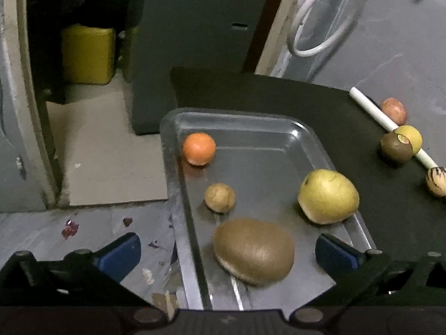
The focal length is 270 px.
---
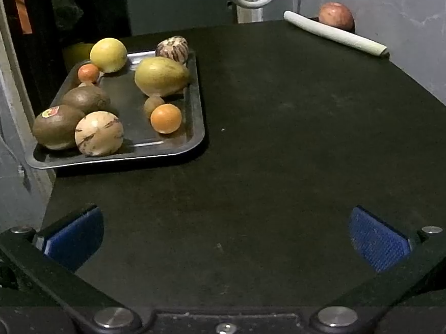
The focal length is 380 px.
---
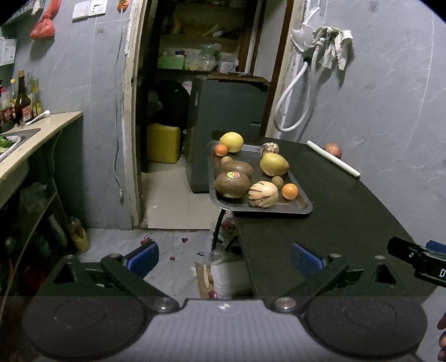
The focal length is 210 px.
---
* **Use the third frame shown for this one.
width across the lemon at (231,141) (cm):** 6.1
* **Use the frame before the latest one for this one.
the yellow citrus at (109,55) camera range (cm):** 56.3
